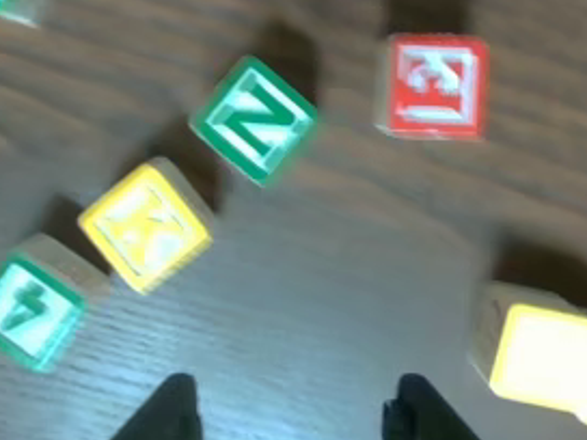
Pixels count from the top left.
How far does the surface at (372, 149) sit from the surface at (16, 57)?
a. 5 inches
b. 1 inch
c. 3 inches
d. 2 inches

a.

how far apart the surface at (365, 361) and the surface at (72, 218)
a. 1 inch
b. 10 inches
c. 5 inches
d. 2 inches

c.

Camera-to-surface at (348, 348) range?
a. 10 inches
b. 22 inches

a.

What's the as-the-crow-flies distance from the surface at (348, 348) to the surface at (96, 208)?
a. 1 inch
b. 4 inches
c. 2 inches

b.

